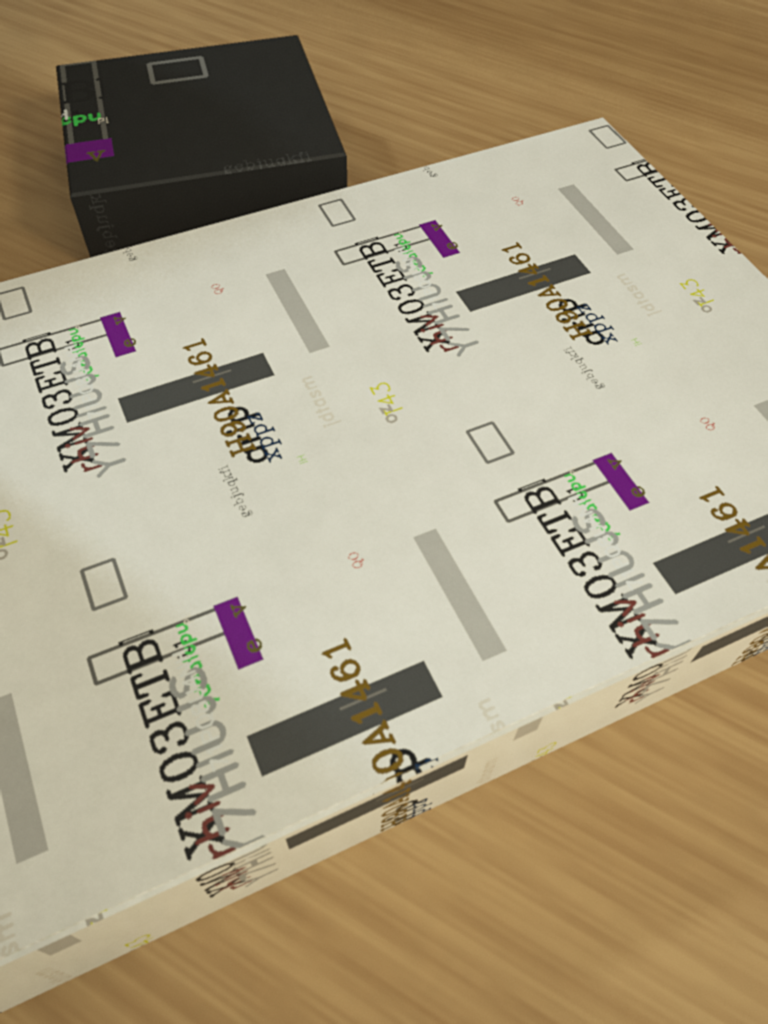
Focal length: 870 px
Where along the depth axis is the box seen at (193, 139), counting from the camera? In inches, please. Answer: About 10.7 inches.
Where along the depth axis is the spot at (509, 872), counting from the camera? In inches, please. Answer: About 7.0 inches.
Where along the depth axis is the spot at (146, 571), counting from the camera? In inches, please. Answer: About 7.1 inches.
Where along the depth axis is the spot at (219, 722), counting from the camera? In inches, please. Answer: About 6.4 inches.
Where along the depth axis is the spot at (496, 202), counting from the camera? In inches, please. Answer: About 9.8 inches.
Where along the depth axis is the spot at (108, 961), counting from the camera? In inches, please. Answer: About 6.6 inches.
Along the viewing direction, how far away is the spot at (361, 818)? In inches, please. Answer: I'd estimate 6.6 inches.
